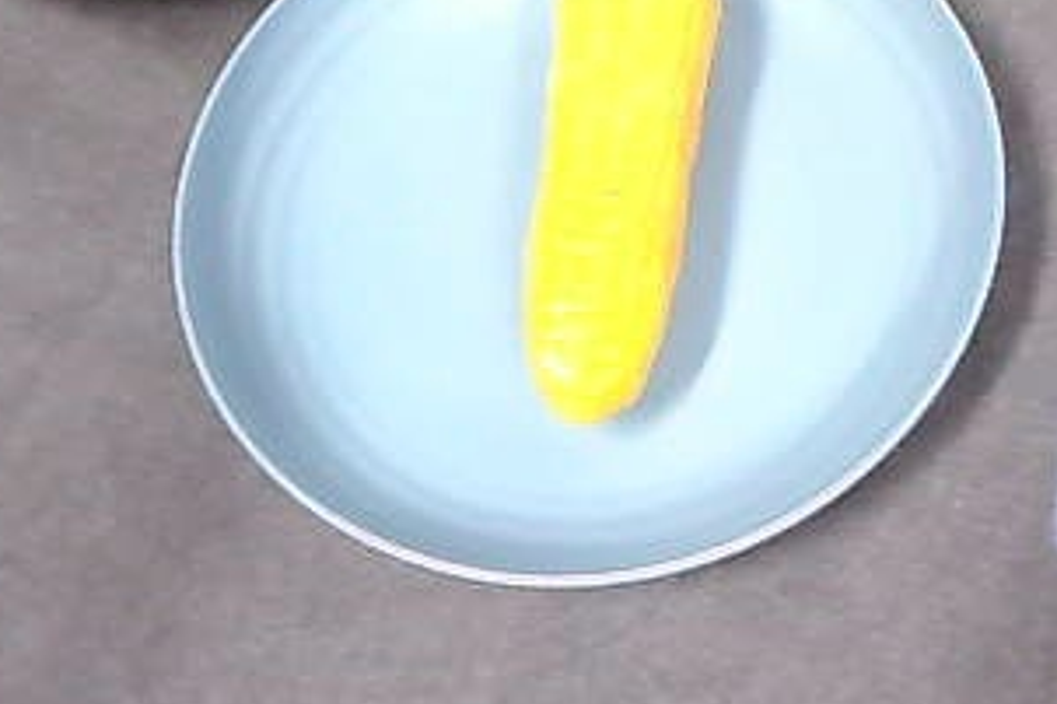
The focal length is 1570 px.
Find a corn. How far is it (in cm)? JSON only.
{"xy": [621, 166], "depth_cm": 36.0}
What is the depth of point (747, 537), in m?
0.331
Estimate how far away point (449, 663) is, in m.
0.351
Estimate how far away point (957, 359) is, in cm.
34.4
